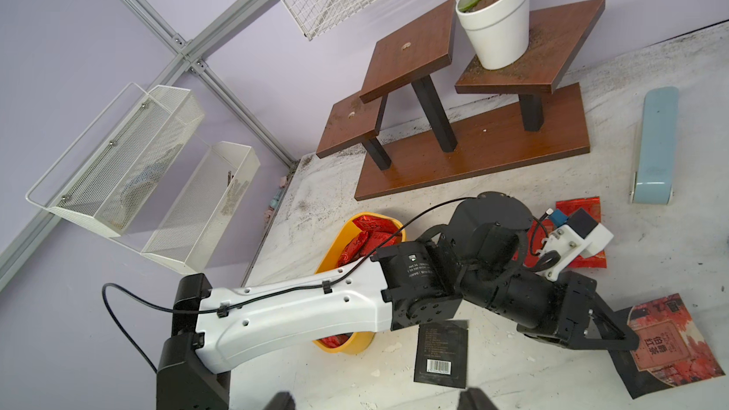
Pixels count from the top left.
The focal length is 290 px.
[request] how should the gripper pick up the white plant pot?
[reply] Grip it gently around the sides and keep it upright so nothing spills.
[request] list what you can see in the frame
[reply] A black and white robot arm, a tiered brown stand, a white plant pot, a yellow container with red packets, a light blue stapler-like object, flat dark packets, a red packet and white mesh baskets.
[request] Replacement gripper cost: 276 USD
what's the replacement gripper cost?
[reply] 276 USD
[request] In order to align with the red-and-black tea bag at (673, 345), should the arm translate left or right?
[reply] right
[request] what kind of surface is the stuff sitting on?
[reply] A whitish tabletop with grey marble-like streaks, next to a pale lilac wall.
